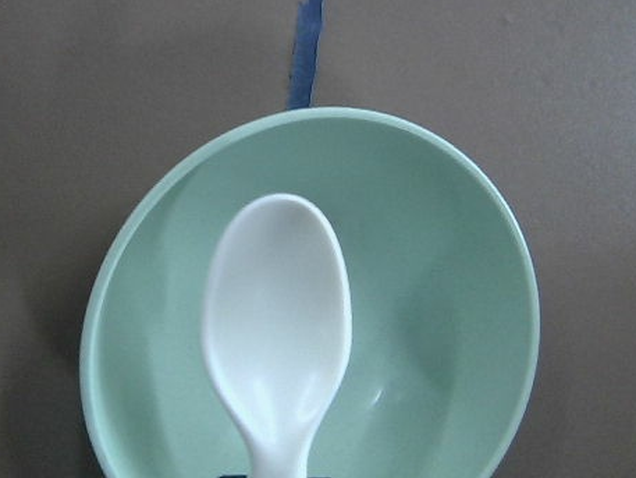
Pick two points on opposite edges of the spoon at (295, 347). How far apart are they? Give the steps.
True size ≈ 3.6 cm
Edge pixels: (202, 347), (350, 347)
Apparent size = 350 - 202 = 148 px
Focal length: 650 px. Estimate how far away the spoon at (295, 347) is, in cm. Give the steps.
Distance = focal length * true size / apparent size = 650 * 3.6 / 148 = 15.8 cm
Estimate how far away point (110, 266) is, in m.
0.165
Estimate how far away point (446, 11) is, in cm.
24.4
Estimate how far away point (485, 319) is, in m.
0.209
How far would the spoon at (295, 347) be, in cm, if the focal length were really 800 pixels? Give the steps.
Distance = focal length * true size / apparent size = 800 * 3.6 / 148 = 19.5 cm
